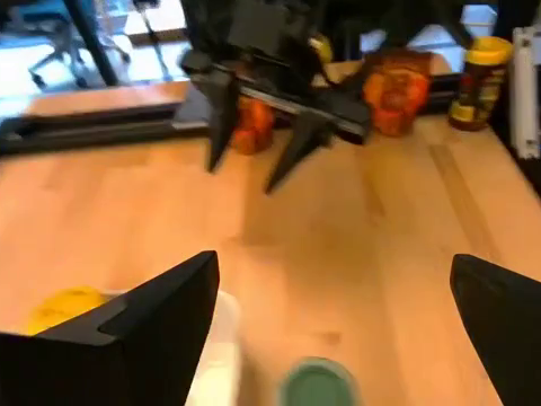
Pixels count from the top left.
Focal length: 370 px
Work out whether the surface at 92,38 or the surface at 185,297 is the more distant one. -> the surface at 92,38
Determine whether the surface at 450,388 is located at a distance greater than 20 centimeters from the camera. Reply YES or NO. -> YES
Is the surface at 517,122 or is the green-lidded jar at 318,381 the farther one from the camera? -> the surface at 517,122
